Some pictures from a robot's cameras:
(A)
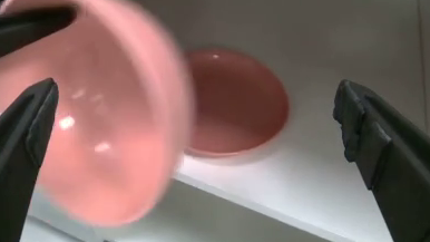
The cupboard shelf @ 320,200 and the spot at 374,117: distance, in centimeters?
Approx. 28.0 centimeters.
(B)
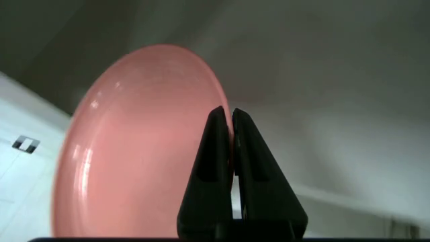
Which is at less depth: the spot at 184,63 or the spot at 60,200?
The spot at 184,63.
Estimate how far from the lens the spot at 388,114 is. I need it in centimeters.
Approx. 18.3 centimeters.
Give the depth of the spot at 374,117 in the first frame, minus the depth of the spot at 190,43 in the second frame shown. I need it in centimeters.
-21.1 centimeters.
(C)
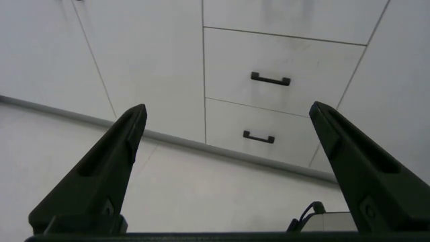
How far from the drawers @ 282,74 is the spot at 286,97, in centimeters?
Approx. 7.0 centimeters.
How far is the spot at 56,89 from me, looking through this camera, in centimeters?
Approx. 88.4 centimeters.
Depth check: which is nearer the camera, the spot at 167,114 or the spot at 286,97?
The spot at 286,97.
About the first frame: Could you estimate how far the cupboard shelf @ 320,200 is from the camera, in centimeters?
Approx. 36.8 centimeters.
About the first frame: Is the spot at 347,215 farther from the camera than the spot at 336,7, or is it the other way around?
The spot at 336,7.
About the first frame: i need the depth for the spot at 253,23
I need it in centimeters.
Approx. 52.4 centimeters.
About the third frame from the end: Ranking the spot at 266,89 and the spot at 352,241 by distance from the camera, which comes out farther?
The spot at 266,89.
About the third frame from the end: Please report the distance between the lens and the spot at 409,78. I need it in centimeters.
Approx. 48.4 centimeters.
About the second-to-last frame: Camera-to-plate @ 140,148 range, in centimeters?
Approx. 16.5 centimeters.
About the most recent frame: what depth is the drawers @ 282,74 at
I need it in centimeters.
Approx. 56.1 centimeters.
